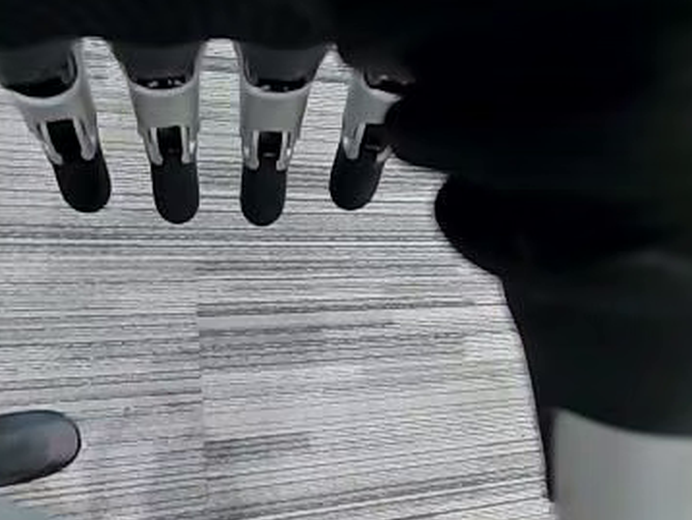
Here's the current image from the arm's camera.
Which of pixel <116, 387> and pixel <176, 55> is at the greater distance from the camera?
pixel <116, 387>
Pixel <267, 159> closer than 0.09 m to the lens? Yes or no?
No
What's the distance to pixel <573, 482> from the camera position? Report lengths in metres. Digits only.
0.074
camera to pixel <60, 33> distance pls
Report lengths in metres. Digits only.
0.092
Report the depth value at pixel <472, 389>. Report lengths in metres. Digits only.
0.733
From where this photo was taken, how far away is pixel <14, 84>? Report lengths in metres. Digits only.
0.123
